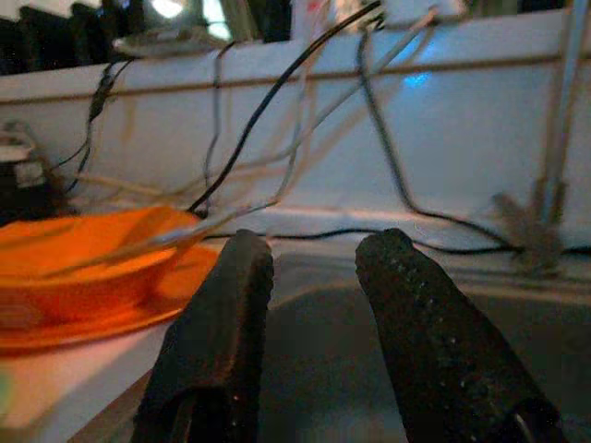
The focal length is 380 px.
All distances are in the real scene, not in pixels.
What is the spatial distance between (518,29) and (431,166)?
0.140 m

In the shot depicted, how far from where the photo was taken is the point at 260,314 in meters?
0.076

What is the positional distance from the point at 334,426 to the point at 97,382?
22.5cm

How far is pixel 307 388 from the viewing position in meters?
0.337

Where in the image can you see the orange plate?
[83,268]

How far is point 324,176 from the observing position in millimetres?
437

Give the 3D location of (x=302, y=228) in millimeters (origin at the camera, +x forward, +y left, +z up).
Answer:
(461, -10, -11)

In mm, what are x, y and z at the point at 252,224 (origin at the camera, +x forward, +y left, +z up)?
(483, 54, -7)

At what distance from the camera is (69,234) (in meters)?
0.372

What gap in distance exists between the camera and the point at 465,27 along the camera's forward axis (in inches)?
13.34

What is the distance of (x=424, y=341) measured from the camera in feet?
0.217

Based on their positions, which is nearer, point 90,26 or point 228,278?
point 228,278

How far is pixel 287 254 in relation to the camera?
0.413 metres

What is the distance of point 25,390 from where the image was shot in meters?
0.220

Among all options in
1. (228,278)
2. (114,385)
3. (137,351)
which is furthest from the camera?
(137,351)

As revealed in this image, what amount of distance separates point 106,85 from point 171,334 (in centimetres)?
49.2

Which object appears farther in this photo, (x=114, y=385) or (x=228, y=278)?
(x=114, y=385)

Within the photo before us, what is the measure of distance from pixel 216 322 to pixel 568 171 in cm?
40.1
